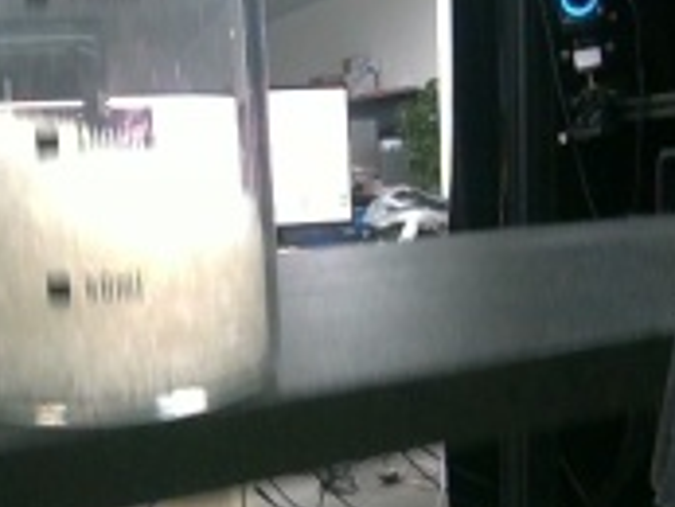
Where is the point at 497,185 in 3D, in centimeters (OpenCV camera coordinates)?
(24.6, -10.7, 139.6)

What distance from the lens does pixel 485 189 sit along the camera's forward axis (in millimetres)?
1400

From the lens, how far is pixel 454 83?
1370 mm

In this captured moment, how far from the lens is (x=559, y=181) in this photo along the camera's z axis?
134.5 cm

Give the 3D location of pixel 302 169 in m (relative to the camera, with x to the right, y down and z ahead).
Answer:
(-0.085, -0.189, 1.934)

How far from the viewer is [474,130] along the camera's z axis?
54.44 inches

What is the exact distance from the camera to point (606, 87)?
4.240ft

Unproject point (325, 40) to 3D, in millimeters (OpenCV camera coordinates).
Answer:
(-85, -1242, 5040)

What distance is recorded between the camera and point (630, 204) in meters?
1.314

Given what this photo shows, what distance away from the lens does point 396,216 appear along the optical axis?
6.272 ft

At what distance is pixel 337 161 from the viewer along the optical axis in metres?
1.951

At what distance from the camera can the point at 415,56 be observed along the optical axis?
457.3 cm
